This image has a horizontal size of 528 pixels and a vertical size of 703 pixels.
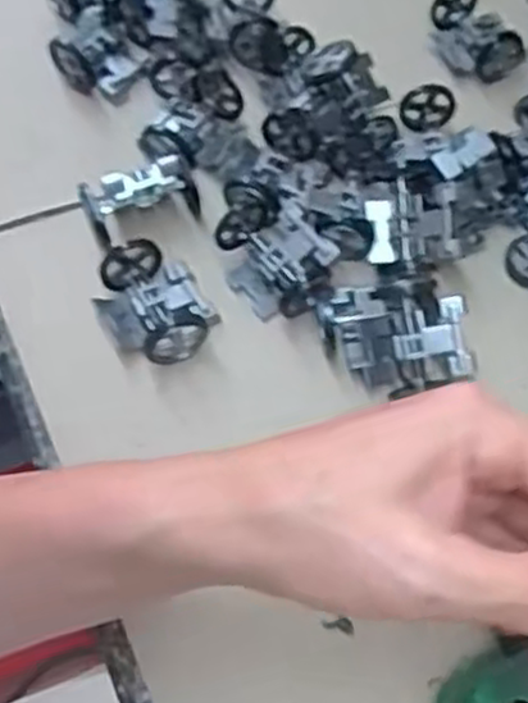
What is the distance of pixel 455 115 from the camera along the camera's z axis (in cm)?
44.7

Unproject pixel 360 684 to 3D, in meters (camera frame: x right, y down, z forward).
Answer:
(0.035, 0.121, 0.316)

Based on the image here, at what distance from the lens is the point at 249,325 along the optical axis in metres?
0.40

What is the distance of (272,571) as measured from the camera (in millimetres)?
231

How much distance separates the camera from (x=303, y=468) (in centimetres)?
23.5

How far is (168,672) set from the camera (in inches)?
12.70

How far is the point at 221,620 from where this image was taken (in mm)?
330

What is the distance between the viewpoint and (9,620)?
0.964ft

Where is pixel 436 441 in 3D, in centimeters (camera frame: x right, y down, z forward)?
(4.5, 2.4, 22.9)

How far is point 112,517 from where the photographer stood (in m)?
0.25

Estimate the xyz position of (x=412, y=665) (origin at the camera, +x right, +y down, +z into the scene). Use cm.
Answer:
(5.4, 11.5, 31.7)

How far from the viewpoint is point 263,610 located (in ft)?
1.08

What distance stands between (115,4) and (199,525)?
332 mm

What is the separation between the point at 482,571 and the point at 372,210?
0.23 metres
